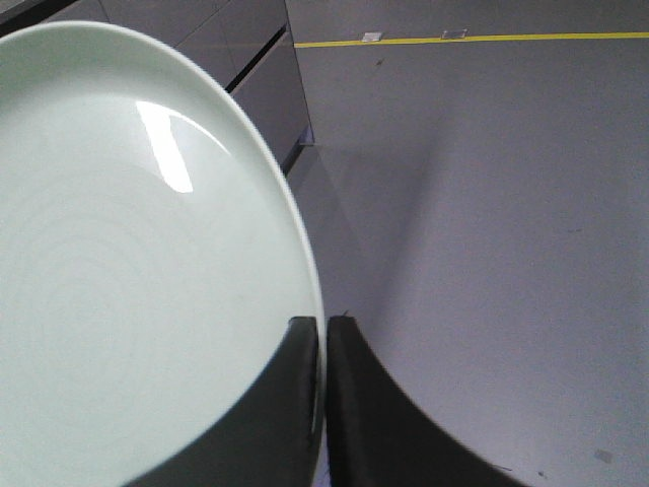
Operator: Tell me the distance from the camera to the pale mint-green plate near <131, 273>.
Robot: 0.16 m
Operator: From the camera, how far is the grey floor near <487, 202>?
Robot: 1.61 m
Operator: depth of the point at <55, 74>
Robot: 0.16 m
